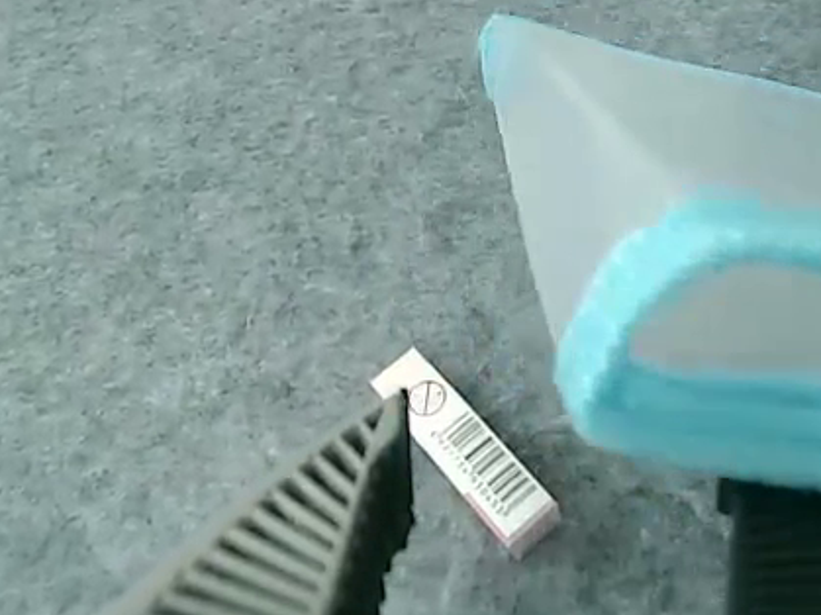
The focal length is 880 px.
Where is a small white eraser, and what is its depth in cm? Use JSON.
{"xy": [467, 453], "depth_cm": 23.0}
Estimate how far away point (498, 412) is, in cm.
25.2
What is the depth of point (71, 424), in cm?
26.8
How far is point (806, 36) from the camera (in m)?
0.332
